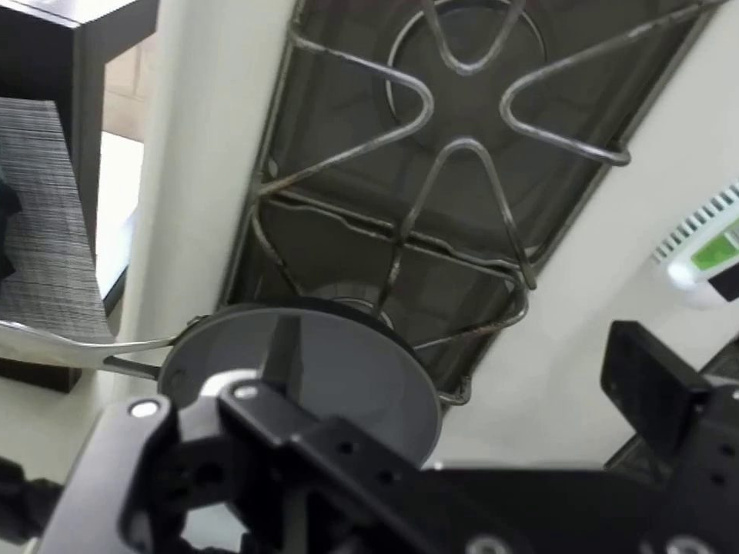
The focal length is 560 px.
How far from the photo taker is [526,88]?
354 mm

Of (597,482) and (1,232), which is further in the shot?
(1,232)

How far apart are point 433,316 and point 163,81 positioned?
26.7cm

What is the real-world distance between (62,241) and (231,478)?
58.6 centimetres

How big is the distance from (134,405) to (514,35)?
31.1 centimetres

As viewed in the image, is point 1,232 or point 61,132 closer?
point 61,132

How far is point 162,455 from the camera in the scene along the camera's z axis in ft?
0.324

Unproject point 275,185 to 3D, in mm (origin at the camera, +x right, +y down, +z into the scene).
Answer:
(-65, -64, 391)

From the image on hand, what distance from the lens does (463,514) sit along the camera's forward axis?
75mm

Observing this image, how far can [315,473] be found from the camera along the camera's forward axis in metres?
0.087

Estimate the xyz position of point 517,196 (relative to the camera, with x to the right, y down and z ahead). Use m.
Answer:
(0.103, -0.056, 0.400)

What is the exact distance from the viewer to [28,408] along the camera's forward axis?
74.4 centimetres

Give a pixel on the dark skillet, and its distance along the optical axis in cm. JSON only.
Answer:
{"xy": [364, 377], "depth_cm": 43.2}

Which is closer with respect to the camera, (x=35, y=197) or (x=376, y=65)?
(x=376, y=65)

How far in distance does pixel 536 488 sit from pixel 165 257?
1.220 feet

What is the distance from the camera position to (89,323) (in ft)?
2.237

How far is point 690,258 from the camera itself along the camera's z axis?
0.375 meters

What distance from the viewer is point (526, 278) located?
419 millimetres
